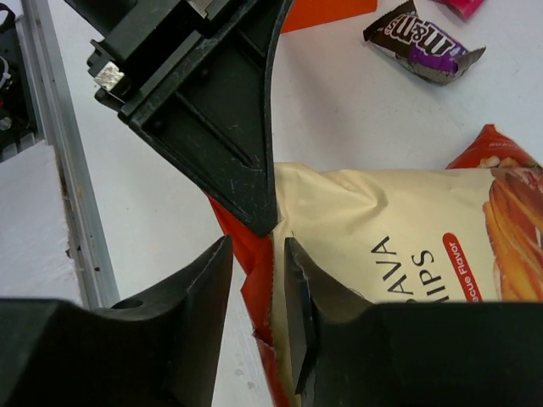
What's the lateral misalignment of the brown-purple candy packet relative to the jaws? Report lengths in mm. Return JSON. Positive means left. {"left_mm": -144}
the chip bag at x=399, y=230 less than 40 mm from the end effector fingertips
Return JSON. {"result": false}
